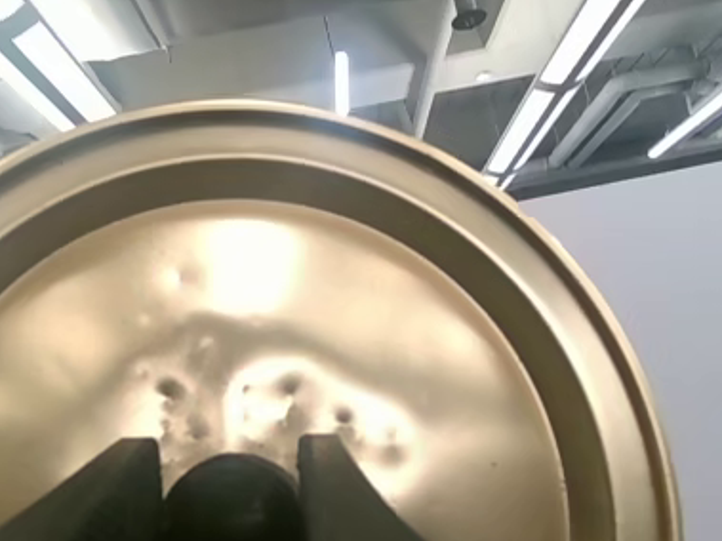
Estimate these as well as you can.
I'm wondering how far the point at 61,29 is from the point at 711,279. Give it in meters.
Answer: Roughly 2.36 m in a straight line.
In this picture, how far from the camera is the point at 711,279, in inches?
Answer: Looks like 19 in.
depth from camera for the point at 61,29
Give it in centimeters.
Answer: Depth: 236 cm.
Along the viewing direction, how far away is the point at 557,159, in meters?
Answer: The point at 557,159 sits about 4.93 m away.
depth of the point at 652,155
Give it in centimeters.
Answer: The depth is 478 cm.
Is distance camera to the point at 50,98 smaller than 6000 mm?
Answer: Yes
